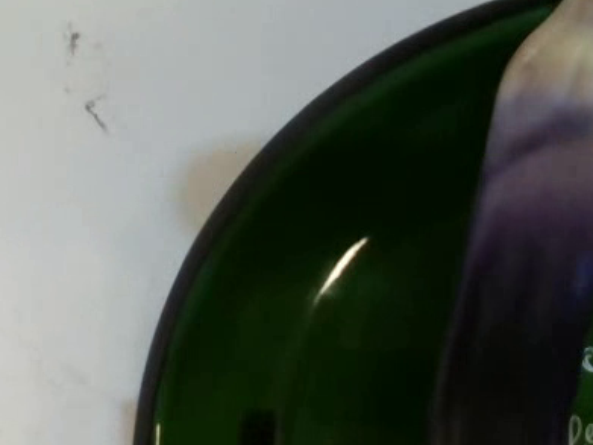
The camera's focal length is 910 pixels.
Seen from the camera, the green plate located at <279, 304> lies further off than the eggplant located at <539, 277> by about 39 millimeters.
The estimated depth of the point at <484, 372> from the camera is 189 millimeters.
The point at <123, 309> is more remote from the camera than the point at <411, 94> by 37 millimeters.
